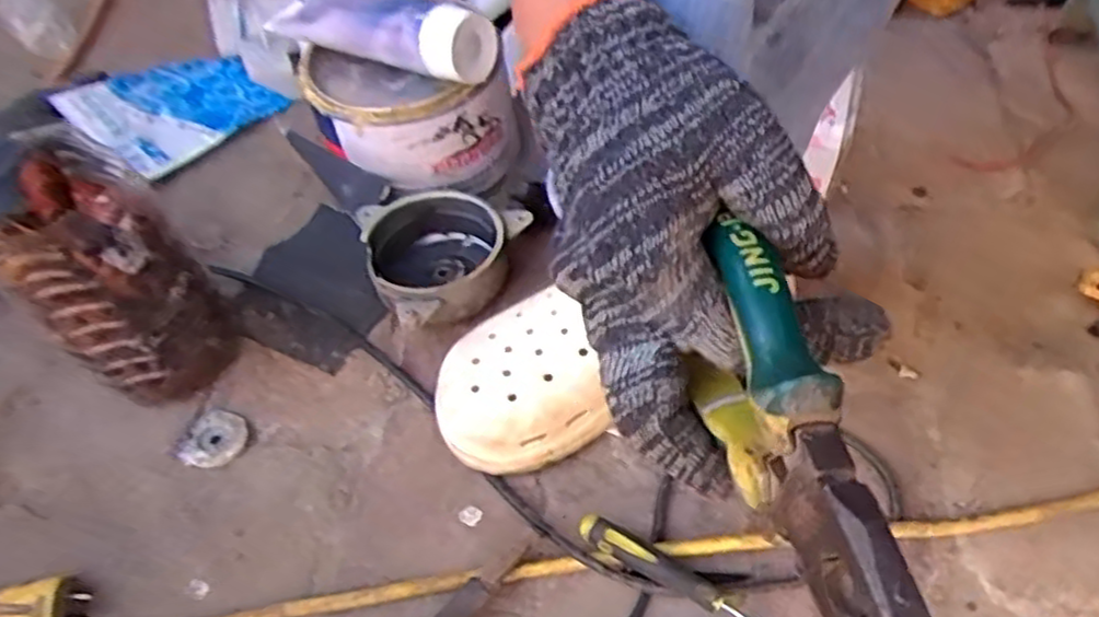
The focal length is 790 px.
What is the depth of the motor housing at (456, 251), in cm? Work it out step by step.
Edges: (356, 220), (533, 220)
Actual size ≈ 13.0 cm
Apparent size = 533 - 356 = 177 px
Depth = focal length · actual size / apparent size = 790 · 13.0 / 177 = 58.0 cm
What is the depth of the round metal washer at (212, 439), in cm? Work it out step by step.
Edges: (178, 440), (250, 440)
Actual size ≈ 4.8 cm
Apparent size = 250 - 178 = 72 px
Depth = focal length · actual size / apparent size = 790 · 4.8 / 72 = 52.7 cm
